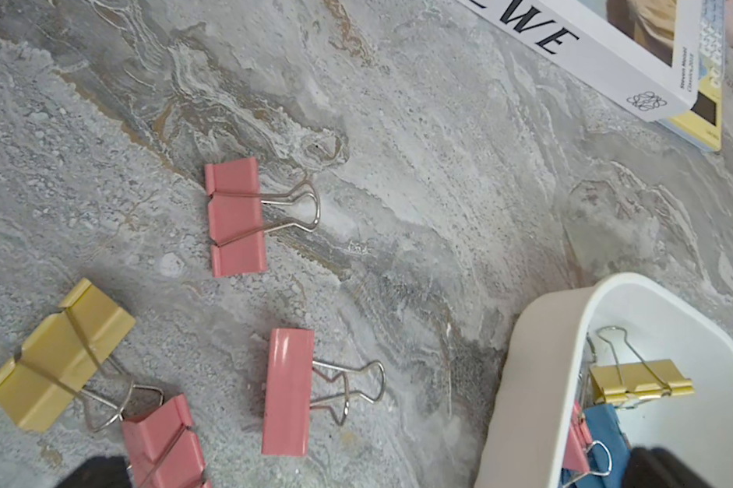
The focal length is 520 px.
### Which way should the gripper drift, left or right, to steer clear of the yellow clip near 33,401?
Right

### If this picture were rotated 180 degrees, would the yellow clip near 33,401 end up to the left or right of the pink clip near 163,446?
Right

### Would cropping away the left half of the photo leave the pink clip near 163,446 in it?
No

